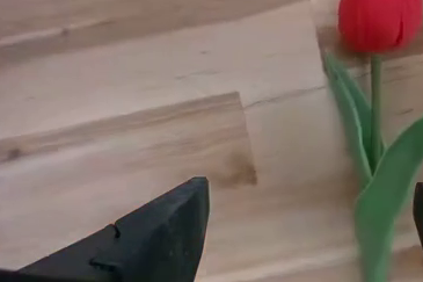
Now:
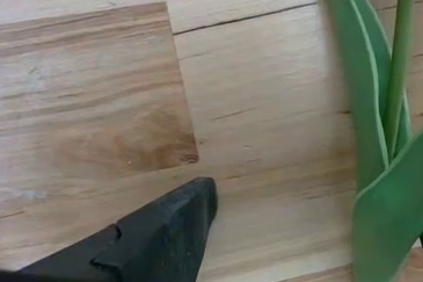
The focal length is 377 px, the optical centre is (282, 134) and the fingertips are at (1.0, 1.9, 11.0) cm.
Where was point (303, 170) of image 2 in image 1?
[325, 188]
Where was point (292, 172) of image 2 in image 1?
[318, 189]
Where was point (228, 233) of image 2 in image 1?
[275, 231]
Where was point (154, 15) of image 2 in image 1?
[232, 99]
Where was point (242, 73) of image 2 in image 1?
[283, 128]
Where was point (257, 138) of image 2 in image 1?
[293, 167]
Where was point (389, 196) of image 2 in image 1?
[373, 201]
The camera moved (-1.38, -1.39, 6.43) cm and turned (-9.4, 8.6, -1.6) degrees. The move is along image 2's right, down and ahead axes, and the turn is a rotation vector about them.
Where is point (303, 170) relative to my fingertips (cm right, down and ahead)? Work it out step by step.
In image 1: (325, 188)
Lens distortion: small
Without the rotation = (325, 188) rotated by (9.4, -8.6, 1.6) degrees = (267, 126)
Shift in y = 126 - 170 = -44 px
Pixels from centre = 126 - 134 = -8 px
Depth = (focal length × move down - pixels from centre × move ahead) / shift = (377 × (-1.39) - (-8) × 6.43) / (-44) = (-524.03 - (-51.44)) / (-44) = -472.59 / (-44) = 10.7 cm
Right of the camera = (x - centre x) × depth / focal length = (303 - 282) × 10.7 / 377 = 0.6 cm
Down from the camera = (y - centre y) × depth / focal length = (170 - 134) × 10.7 / 377 = 1.0 cm
Offset = (right, down, depth) - fingertips = (0.6, 1.0, 10.7) - (1.0, 1.9, 11.0) = (-0.4, -0.9, -0.3) cm
Between the fingers? yes
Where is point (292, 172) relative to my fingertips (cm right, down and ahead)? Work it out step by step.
In image 1: (318, 189)
Lens distortion: small
Without the rotation = (318, 189) rotated by (9.4, -8.6, 1.6) degrees = (260, 127)
Shift in y = 127 - 172 = -45 px
Pixels from centre = 127 - 134 = -7 px
Depth = (focal length × move down - pixels from centre × move ahead) / shift = (377 × (-1.39) - (-7) × 6.43) / (-45) = (-524.03 - (-45.01)) / (-45) = -479.02 / (-45) = 10.6 cm
Right of the camera = (x - centre x) × depth / focal length = (292 - 282) × 10.6 / 377 = 0.3 cm
Down from the camera = (y - centre y) × depth / focal length = (172 - 134) × 10.6 / 377 = 1.1 cm
Offset = (right, down, depth) - fingertips = (0.3, 1.1, 10.6) - (1.0, 1.9, 11.0) = (-0.7, -0.8, -0.4) cm
Between the fingers? yes
